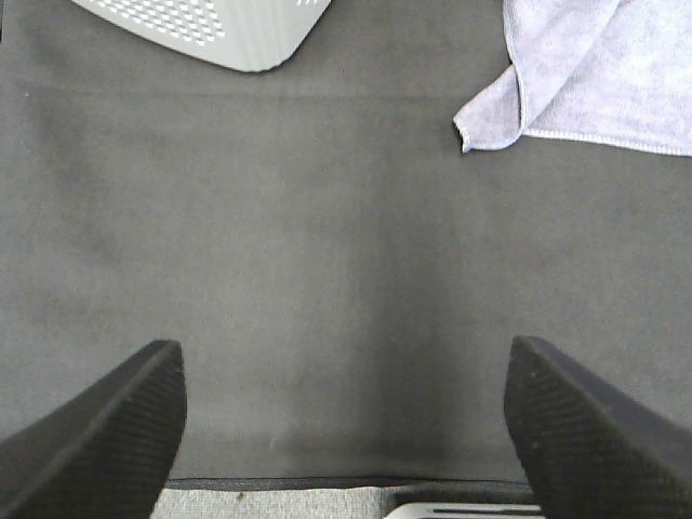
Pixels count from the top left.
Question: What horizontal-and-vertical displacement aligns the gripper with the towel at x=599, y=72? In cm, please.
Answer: 20.5 cm to the right, then 4.2 cm up

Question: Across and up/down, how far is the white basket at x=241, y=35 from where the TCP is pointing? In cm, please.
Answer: 6.6 cm to the left, then 7.1 cm up

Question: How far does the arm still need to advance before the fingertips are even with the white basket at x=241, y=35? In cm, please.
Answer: approx. 29.1 cm

